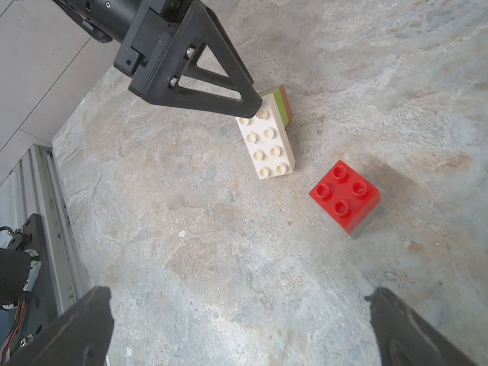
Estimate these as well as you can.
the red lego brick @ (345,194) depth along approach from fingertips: 8 centimeters
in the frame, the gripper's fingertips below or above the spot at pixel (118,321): Above
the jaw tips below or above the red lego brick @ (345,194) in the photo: Below
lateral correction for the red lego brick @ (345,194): Right
